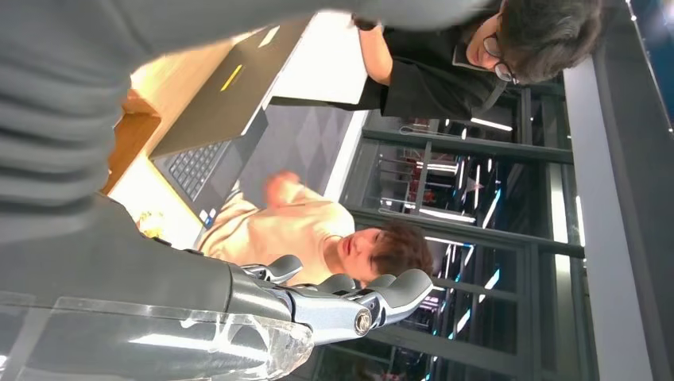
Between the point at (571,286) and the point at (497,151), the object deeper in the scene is the point at (497,151).
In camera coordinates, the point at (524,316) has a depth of 2.85 m.
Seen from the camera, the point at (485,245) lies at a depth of 3.25 m.
